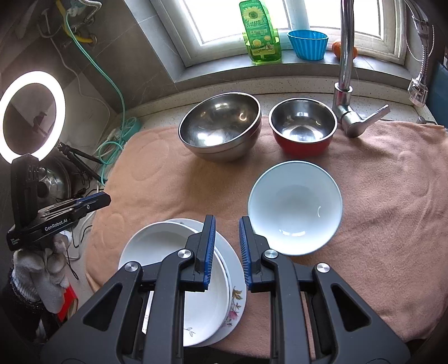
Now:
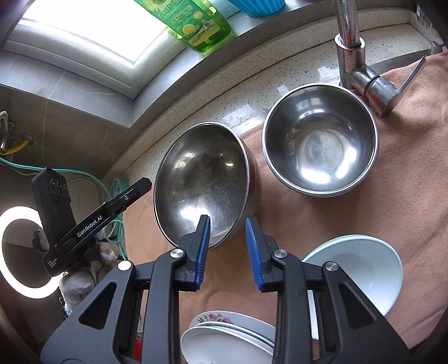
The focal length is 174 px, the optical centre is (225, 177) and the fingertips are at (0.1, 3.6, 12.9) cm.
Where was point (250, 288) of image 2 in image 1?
[217, 210]
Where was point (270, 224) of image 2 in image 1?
[252, 167]
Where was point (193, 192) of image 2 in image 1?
[212, 127]
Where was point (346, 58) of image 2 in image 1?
[337, 95]
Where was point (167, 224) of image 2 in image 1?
[186, 134]
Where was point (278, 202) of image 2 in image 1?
[263, 156]
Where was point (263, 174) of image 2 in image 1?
[260, 140]
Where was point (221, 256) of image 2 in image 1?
[204, 181]
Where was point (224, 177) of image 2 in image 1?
[236, 126]
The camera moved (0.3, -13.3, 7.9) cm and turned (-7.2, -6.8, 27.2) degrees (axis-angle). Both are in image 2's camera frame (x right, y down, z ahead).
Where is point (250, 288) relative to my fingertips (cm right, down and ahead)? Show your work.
Match in image 1: (217, 210)
Lens distortion: too large to triangulate
Depth by eye ≈ 19.1 cm
Right of the camera ≈ 3.3 cm
Down from the camera ≈ 14.5 cm
From the fingertips = (right, down, depth) - fingertips = (3.3, 14.5, 19.1) - (0.1, 3.6, 12.9) = (3.2, 10.9, 6.2) cm
Between the fingers? no
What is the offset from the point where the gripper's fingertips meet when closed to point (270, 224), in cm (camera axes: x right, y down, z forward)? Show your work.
Match in image 1: (252, 167)
Lens distortion: small
Corrected for the turn = (252, 167) rotated by (7.2, 6.8, -27.2) degrees = (260, 128)
Disparity in y = 128 - 224 = -96 px
Pixels from centre = 128 - 177 = -49 px
Depth = (focal length * move down - pixels from centre * move ahead) / disparity = (174 * (-13.3) - (-49) * 7.9) / (-96) = (-2314.2 - (-387.1)) / (-96) = -1927.1 / (-96) = 20.1 cm
Right of the camera ≈ 5.5 cm
Down from the camera ≈ 5.7 cm
From the fingertips = (right, down, depth) - fingertips = (5.5, 5.7, 20.1) - (0.1, 3.6, 12.9) = (5.4, 2.1, 7.2) cm
Between the fingers? no
